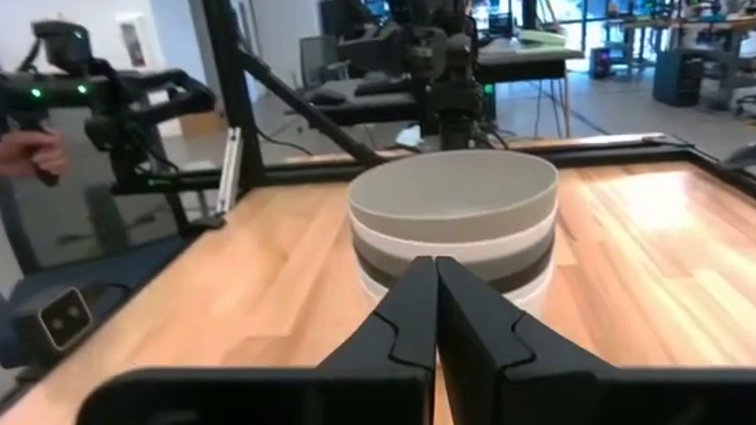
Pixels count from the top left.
Input: how far is the top bowl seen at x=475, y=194 in front of gripper along the direction its pointing
Answer in millimeters. Digits only.
Output: 283
Input: How far must I translate sideways so my jaws align with the top bowl? Answer in millimeters.
Output: 58 to the right
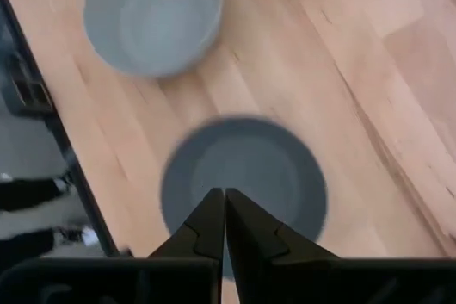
Input: how far is the dark grey bowl seen at x=242, y=153 in front of gripper along the direction its pointing
Answer in millimeters. Digits only.
Output: 190
Input: How far must I translate sideways so my jaws align with the dark grey bowl seen at x=242, y=153? Answer in millimeters.
Output: 33 to the right
